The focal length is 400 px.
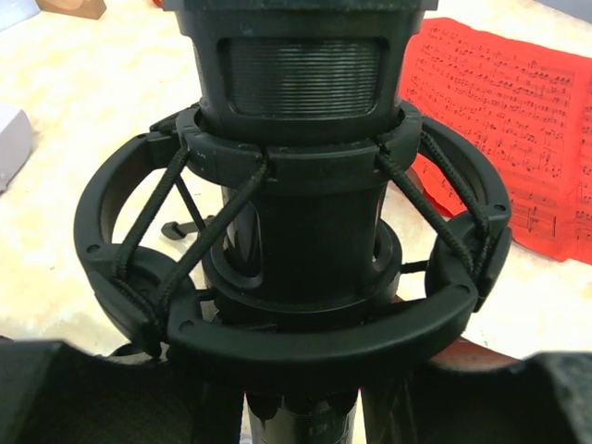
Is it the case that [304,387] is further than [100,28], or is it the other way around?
[100,28]

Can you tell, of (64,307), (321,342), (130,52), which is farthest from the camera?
(130,52)

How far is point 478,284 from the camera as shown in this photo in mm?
82

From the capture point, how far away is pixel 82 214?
0.306 ft

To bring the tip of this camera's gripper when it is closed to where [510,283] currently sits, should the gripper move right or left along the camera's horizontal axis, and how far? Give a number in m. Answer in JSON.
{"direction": "right", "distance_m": 0.174}

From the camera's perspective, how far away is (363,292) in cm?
9.0

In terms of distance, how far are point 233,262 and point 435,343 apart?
4.7 centimetres

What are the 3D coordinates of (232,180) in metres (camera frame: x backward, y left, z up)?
(-0.078, 0.012, 0.008)

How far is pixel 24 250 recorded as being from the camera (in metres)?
0.328

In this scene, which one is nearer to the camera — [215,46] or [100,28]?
[215,46]

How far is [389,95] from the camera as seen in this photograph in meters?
0.075

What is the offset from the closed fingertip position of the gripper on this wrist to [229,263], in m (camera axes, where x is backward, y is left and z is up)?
(0.055, 0.019, 0.010)

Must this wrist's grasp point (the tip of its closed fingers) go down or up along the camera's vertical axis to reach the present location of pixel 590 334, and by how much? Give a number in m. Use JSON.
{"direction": "down", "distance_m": 0.069}

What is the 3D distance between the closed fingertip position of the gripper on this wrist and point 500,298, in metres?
0.238

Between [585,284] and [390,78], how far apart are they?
34.7 cm

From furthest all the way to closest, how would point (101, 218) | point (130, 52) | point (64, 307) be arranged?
1. point (130, 52)
2. point (64, 307)
3. point (101, 218)

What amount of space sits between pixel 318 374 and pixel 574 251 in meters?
0.362

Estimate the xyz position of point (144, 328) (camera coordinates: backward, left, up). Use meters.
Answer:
(-0.075, 0.028, -0.020)

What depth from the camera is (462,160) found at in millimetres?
102

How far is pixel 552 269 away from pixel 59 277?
40.4 centimetres

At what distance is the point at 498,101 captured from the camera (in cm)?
43.4

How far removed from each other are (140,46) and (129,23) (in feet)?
0.163

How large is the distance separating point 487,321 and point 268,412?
0.848ft

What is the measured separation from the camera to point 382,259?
0.096m

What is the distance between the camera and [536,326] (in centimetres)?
30.7

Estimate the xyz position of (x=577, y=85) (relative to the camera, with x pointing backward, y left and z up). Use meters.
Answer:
(-0.447, -0.323, 0.156)
